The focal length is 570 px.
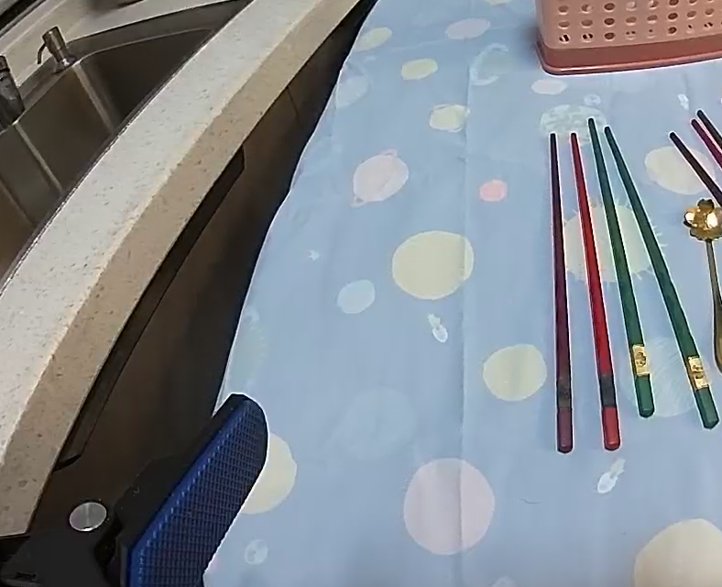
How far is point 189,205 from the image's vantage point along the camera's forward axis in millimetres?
416

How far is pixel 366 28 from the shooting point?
22.76 inches

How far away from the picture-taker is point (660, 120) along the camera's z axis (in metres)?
0.364

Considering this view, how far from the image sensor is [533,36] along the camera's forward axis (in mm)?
476

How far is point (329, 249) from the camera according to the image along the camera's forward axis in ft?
1.261

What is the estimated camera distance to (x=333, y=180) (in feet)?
1.396

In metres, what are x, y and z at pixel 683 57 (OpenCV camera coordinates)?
(0.273, -0.204, 0.398)

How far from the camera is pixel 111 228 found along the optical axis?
1.228 ft

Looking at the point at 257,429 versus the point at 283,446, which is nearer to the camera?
the point at 257,429

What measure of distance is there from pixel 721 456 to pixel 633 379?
0.205 ft

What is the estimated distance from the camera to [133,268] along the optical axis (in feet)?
1.226

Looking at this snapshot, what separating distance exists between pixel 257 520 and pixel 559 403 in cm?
17.1

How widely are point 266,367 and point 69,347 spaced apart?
0.131 m

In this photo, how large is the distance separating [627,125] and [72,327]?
1.354 ft

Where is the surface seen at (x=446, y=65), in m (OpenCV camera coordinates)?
(0.073, -0.207, 0.480)

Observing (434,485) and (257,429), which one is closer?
(257,429)

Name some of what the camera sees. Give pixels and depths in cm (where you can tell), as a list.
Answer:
- desk (344,550): 26.1 cm
- steel sink (5,202)
- gold spoon (716,284): 27.5 cm

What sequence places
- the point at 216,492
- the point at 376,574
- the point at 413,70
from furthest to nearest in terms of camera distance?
the point at 413,70
the point at 376,574
the point at 216,492
